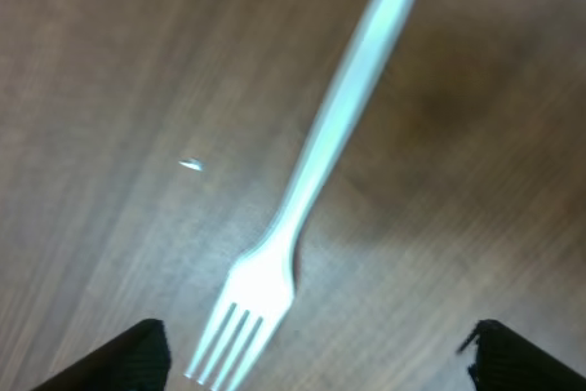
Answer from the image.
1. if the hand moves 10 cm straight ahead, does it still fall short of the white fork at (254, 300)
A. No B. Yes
A
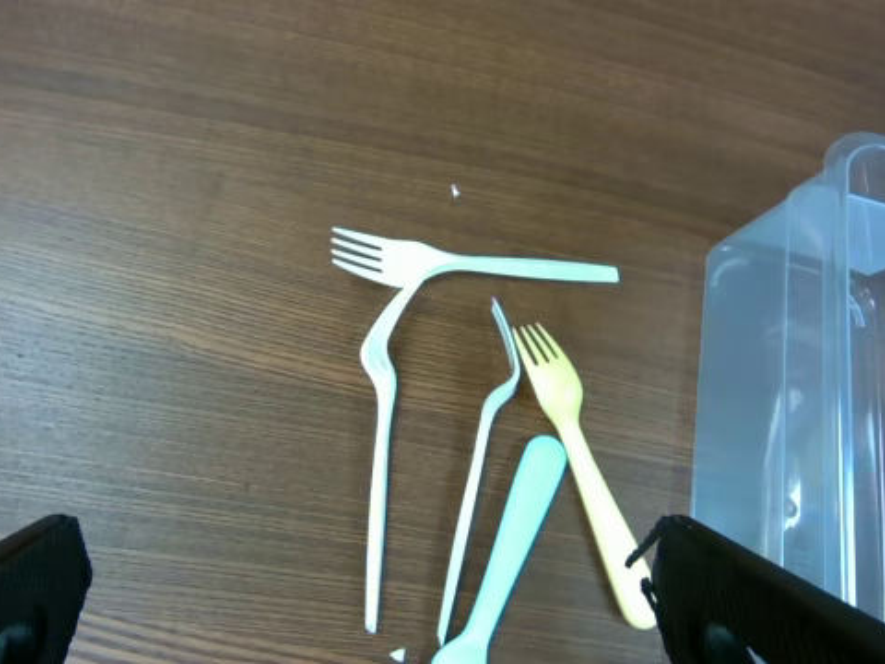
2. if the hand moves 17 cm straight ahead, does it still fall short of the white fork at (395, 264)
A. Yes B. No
A
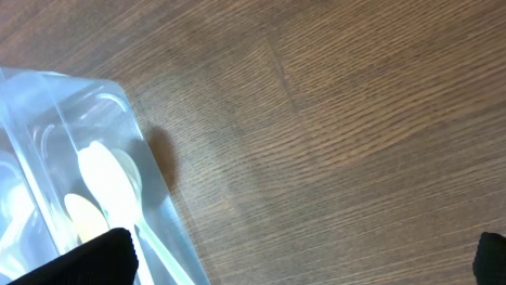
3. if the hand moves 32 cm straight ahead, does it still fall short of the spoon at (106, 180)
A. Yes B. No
B
